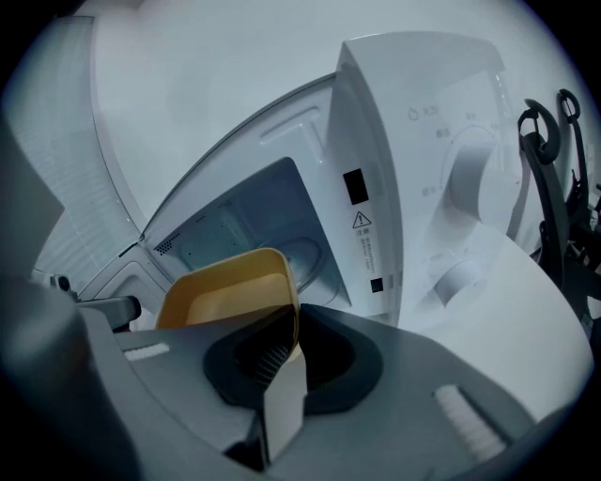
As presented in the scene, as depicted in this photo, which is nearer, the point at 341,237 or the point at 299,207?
the point at 341,237

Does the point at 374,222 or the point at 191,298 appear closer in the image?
the point at 374,222

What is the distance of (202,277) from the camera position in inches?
5.89

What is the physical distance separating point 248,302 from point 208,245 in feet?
0.791

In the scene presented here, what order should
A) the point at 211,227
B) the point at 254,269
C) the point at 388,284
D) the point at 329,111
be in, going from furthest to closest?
1. the point at 211,227
2. the point at 254,269
3. the point at 388,284
4. the point at 329,111

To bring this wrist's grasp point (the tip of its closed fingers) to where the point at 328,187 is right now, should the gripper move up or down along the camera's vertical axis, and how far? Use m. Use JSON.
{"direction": "up", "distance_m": 0.087}

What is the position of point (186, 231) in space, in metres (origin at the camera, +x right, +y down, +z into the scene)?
(-0.248, -0.015, 0.259)

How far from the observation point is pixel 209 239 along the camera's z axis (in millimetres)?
323

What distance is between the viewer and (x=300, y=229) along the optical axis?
38.9cm

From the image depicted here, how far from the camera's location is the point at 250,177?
98 millimetres

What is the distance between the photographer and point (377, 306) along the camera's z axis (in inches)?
5.88

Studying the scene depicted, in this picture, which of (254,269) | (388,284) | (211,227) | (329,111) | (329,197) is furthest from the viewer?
(211,227)

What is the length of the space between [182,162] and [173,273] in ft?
1.518

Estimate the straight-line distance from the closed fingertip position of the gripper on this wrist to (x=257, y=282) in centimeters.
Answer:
6.6

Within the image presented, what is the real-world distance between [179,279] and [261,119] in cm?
19.4

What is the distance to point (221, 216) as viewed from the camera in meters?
0.372

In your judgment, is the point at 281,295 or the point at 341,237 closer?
the point at 341,237

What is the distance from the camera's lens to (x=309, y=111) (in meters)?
0.068

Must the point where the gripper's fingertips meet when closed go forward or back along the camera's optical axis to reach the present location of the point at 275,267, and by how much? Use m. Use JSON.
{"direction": "forward", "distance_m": 0.046}

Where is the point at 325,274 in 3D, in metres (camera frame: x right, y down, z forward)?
(0.041, 0.060, 0.228)

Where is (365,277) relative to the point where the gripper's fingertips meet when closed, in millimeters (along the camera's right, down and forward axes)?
(70, -15, 22)

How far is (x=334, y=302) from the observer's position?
17.3cm

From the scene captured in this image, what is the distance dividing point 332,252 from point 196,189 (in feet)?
0.442

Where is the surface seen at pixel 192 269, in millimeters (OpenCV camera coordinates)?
(-227, 65, 251)

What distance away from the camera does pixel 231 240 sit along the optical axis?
0.395 m

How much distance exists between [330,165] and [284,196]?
30.6 cm

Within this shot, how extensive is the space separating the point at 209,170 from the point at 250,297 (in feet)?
0.440
